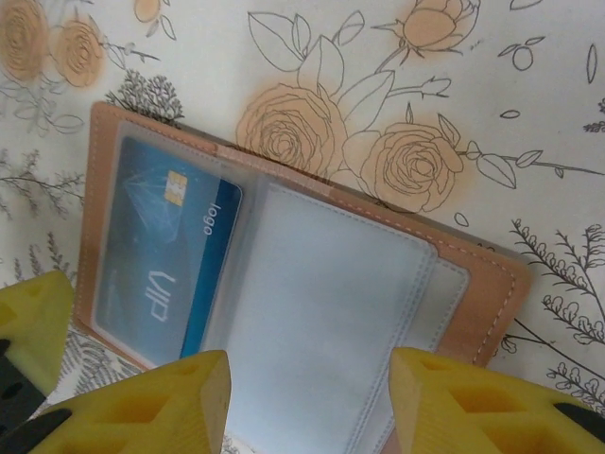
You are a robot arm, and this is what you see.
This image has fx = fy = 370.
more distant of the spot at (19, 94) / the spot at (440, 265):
the spot at (19, 94)
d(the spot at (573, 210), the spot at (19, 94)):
230 millimetres
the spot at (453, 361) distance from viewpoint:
80 millimetres
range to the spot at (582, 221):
92 millimetres
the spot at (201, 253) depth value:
134 millimetres
